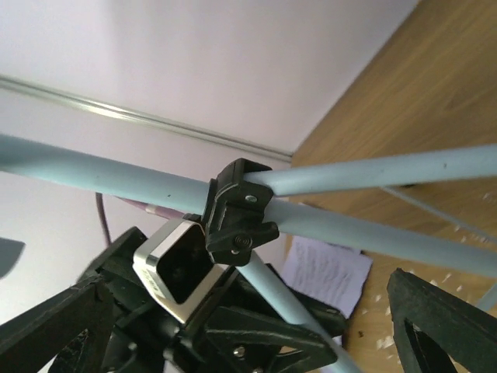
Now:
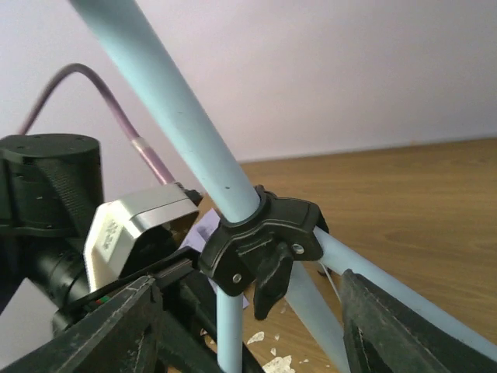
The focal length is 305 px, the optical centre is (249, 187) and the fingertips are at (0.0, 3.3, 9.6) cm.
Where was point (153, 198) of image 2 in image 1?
[159, 237]
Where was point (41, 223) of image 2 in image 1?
[137, 303]
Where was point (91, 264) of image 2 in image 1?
[166, 307]
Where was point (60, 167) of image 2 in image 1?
[116, 261]
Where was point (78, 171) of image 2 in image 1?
[129, 254]
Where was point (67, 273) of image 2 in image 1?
[175, 325]
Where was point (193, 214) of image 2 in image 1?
[192, 227]
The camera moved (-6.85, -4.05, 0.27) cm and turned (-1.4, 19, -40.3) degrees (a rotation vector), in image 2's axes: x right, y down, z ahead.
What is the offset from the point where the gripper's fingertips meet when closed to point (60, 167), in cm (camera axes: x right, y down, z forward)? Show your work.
Same point in image 1: (116, 261)
Lens distortion: small
Corrected for the turn = (116, 261) rotated by (1.4, -19, 40.3) degrees = (-42, 101)
Parallax in x = -42 - 60 = -102 px
Pixels from centre = -42 - 249 = -291 px
Depth = (focal length * move right - pixels from centre * move ahead) / parallax = (305 * (-6.85) - (-291) * 0.27) / (-102) = (-2089.25 - (-78.57)) / (-102) = -2010.68 / (-102) = 19.7 cm
Right of the camera ~ -12.4 cm
Down from the camera ~ -1.3 cm
From the fingertips = (right, down, depth) - fingertips = (-12.4, -1.3, 19.7) - (0.0, 3.3, 9.6) = (-12.4, -4.6, 10.1) cm
Is that point where the fingertips would close? no
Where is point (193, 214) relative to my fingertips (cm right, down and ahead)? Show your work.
Same point in image 1: (192, 227)
Lens distortion: small
Corrected for the turn = (192, 227) rotated by (1.4, -19, 40.3) degrees = (73, 135)
Parallax in x = 73 - 193 = -120 px
Pixels from centre = 73 - 249 = -176 px
Depth = (focal length * move right - pixels from centre * move ahead) / parallax = (305 * (-6.85) - (-176) * 0.27) / (-120) = (-2089.25 - (-47.52)) / (-120) = -2041.73 / (-120) = 17.0 cm
Right of the camera = (x - centre x) * depth / focal length = (193 - 249) * 17.0 / 305 = -3.1 cm
Down from the camera = (y - centre y) * depth / focal length = (214 - 187) * 17.0 / 305 = 1.5 cm
From the fingertips = (right, down, depth) - fingertips = (-3.1, 1.5, 17.0) - (0.0, 3.3, 9.6) = (-3.1, -1.8, 7.4) cm
Is that point where the fingertips would close? no
